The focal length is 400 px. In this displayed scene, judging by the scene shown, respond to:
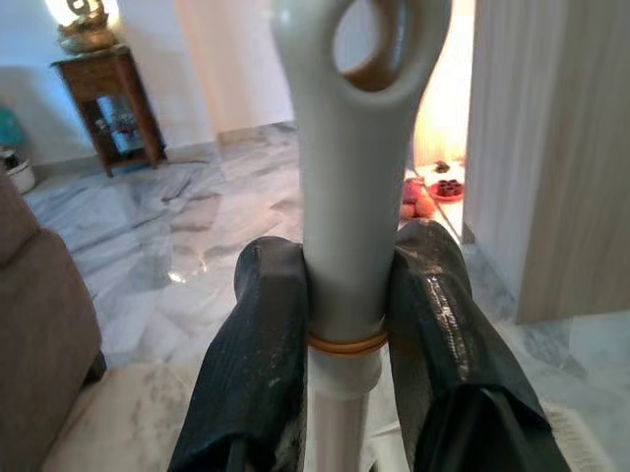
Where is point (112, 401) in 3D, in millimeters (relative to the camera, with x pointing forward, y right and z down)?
(1021, -524, 430)

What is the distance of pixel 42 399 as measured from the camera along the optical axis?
0.85m

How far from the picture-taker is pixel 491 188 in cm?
104.6

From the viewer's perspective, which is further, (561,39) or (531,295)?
(531,295)

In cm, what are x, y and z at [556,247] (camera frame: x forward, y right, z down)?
(89.6, 53.8, 3.0)

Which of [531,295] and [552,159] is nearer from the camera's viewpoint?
[552,159]

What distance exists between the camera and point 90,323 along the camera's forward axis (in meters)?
1.02

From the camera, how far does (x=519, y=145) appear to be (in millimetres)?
876

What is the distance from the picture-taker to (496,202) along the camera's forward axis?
103.1 cm

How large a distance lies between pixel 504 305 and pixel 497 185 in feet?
1.09

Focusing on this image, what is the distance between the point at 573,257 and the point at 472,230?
0.34 meters

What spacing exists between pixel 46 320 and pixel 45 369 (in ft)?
0.34

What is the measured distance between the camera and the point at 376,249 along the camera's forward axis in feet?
0.27

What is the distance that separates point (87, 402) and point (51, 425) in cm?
14.8

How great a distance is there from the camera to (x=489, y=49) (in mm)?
944

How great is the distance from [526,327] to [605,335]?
17.2 centimetres

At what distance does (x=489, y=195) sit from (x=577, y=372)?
466mm

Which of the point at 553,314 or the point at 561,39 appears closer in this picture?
the point at 561,39

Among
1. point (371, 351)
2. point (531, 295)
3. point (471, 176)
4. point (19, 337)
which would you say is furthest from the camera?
point (471, 176)

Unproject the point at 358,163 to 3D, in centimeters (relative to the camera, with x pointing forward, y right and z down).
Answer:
(6.9, 0.7, -1.2)

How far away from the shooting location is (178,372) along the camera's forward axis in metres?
1.07

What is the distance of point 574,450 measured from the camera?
2.474ft

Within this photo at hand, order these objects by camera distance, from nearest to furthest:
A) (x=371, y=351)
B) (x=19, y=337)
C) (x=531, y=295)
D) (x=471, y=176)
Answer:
(x=371, y=351), (x=19, y=337), (x=531, y=295), (x=471, y=176)
